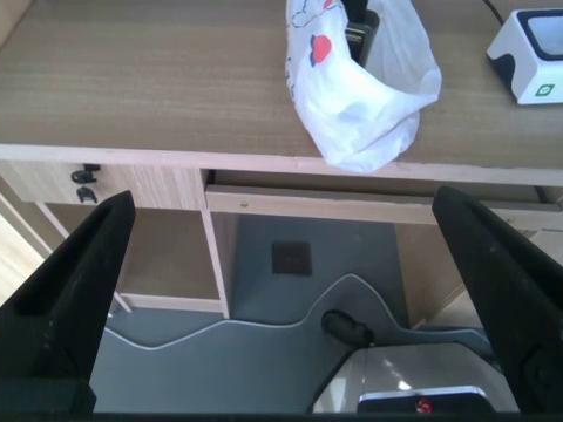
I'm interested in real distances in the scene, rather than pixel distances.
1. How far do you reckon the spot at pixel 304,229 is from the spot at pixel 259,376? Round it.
About 45 cm
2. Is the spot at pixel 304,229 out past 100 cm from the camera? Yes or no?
Yes
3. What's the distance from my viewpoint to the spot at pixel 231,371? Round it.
About 95 cm
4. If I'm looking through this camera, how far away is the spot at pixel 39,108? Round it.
About 47 cm
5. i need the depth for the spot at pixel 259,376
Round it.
About 95 cm
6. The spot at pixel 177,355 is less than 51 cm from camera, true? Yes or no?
No
